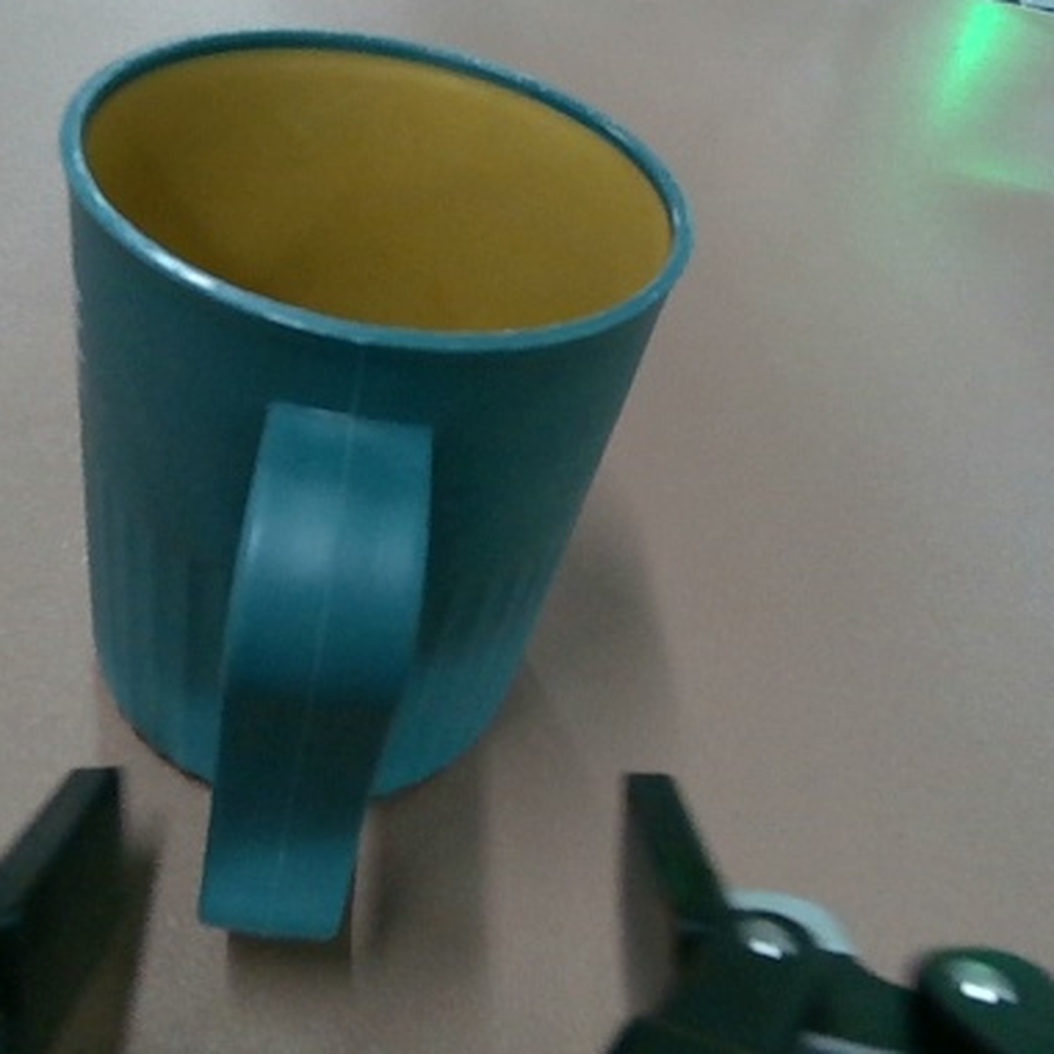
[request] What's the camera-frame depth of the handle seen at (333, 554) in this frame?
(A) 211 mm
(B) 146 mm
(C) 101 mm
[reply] C
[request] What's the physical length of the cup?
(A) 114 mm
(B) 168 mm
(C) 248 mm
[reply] A
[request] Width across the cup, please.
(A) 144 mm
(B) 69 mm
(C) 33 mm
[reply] B
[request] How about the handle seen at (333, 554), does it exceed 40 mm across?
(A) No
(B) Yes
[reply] A
